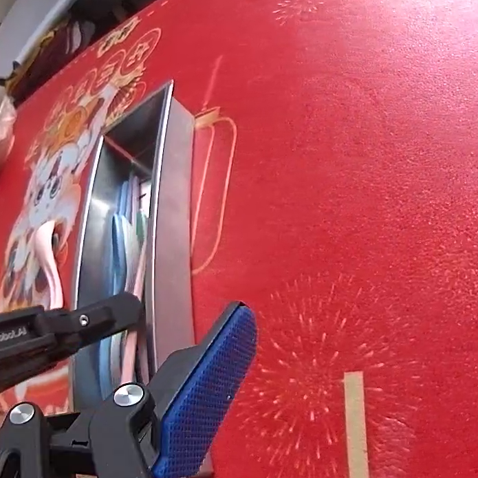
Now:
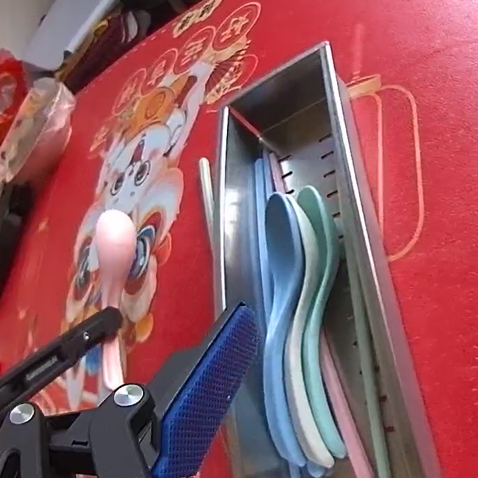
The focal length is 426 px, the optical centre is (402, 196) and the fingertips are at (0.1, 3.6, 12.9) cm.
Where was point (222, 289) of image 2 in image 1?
[76, 292]
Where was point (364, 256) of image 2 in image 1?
[156, 272]
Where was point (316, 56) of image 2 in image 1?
[163, 93]
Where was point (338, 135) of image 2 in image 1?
[157, 166]
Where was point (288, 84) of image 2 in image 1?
[155, 114]
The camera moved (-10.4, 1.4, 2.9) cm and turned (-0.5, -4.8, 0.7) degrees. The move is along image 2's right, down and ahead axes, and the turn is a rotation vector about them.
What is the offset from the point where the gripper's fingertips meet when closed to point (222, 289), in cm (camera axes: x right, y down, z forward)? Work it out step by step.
Same point in image 1: (76, 292)
Lens distortion: too large to triangulate
Depth by eye ≈ 21.0 cm
Right of the camera ≈ -9.6 cm
Down from the camera ≈ 5.0 cm
From the fingertips = (right, down, depth) - fingertips = (-9.6, 5.0, 21.0) - (0.1, 3.6, 12.9) = (-9.7, 1.4, 8.1) cm
Is that point where the fingertips would close? no
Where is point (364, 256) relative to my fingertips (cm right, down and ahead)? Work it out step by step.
Same point in image 1: (156, 272)
Lens distortion: too large to triangulate
Depth by eye ≈ 18.4 cm
Right of the camera = (x - centre x) * depth / focal length = (364 - 402) * 18.4 / 426 = -1.6 cm
Down from the camera = (y - centre y) * depth / focal length = (256 - 196) * 18.4 / 426 = 2.6 cm
From the fingertips = (right, down, depth) - fingertips = (-1.6, 2.6, 18.4) - (0.1, 3.6, 12.9) = (-1.7, -1.0, 5.5) cm
Is that point where the fingertips would close? no
